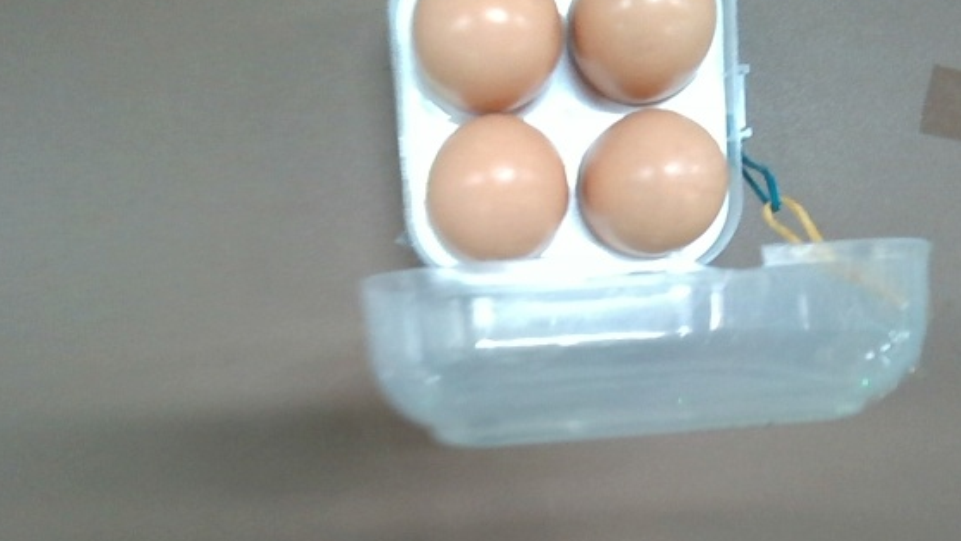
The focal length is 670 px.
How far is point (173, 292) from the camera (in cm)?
22.8
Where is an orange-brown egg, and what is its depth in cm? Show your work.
Pixel: (488, 30)
Edge pixels: (412, 32), (562, 32)
Span in pixels = 562 - 412 = 150 px
Real span ~ 4.0 cm
Depth = focal length * real span / span in pixels = 670 * 4.0 / 150 = 17.9 cm
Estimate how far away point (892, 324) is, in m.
0.240
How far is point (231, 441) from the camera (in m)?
0.236
